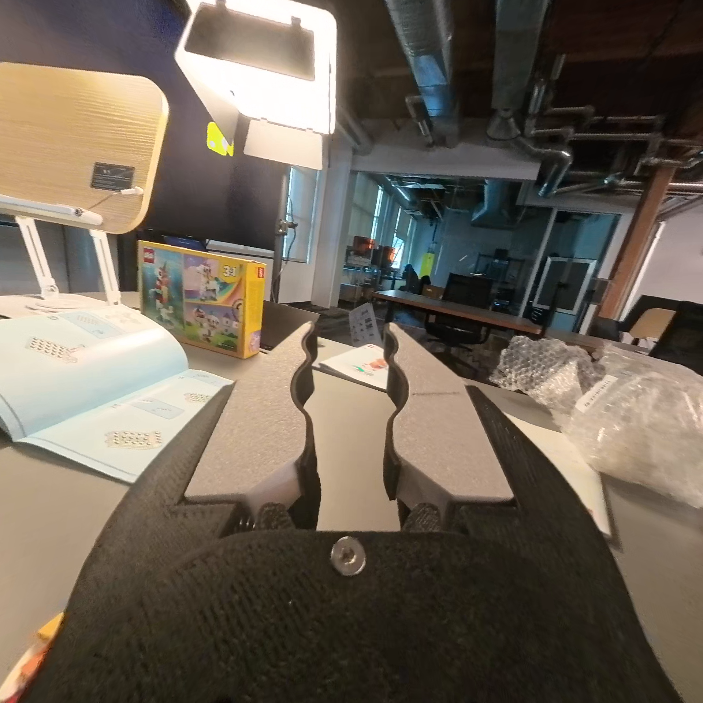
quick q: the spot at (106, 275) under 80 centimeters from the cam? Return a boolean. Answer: True
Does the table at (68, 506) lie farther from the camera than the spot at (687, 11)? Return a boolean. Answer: False
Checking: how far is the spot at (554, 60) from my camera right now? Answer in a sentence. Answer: The camera is separated from the spot at (554, 60) by 286.5 centimeters.
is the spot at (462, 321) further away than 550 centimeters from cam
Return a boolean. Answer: False
